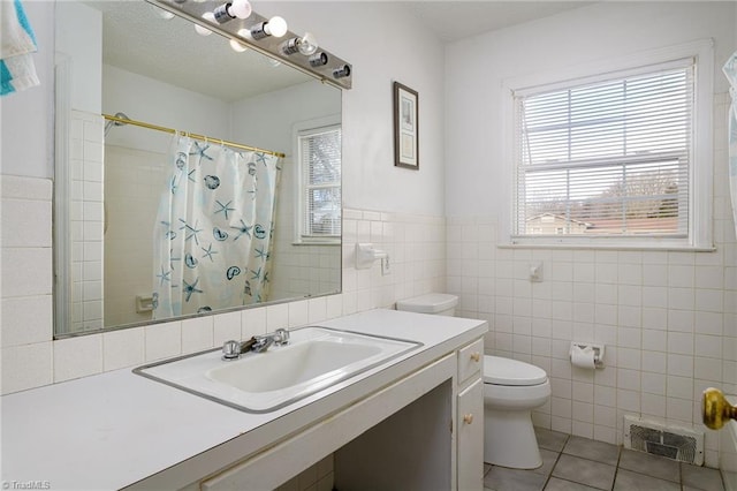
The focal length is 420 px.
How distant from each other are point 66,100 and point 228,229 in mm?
618

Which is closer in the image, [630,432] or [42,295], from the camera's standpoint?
[42,295]

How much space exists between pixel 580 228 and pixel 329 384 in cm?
208

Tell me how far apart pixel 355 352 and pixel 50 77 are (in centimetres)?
118

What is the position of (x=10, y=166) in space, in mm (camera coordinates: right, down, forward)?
(-839, -185, 979)

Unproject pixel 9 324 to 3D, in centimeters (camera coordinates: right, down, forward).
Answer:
(-83, 18, 96)

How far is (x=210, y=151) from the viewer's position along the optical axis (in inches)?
57.2

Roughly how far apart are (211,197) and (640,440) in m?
2.54

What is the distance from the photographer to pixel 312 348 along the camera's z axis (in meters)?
1.50

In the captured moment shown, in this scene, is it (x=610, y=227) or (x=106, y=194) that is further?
(x=610, y=227)

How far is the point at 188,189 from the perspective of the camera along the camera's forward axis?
1385mm

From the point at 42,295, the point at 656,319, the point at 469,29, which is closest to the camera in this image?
the point at 42,295

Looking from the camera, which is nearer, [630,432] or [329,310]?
[329,310]

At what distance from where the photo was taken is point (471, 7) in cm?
247

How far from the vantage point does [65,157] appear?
1.07 m

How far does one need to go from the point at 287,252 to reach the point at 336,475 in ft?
3.51

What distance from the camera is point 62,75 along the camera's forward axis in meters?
1.07

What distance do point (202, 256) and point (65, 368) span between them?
0.51 meters

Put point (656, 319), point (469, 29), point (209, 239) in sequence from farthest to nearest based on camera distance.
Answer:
point (469, 29), point (656, 319), point (209, 239)

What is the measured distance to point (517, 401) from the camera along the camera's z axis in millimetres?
2098

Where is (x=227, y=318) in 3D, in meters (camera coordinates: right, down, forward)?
(-0.49, 0.26, 1.46)

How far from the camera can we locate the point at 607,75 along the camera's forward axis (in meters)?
2.42

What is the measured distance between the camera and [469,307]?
9.41 feet
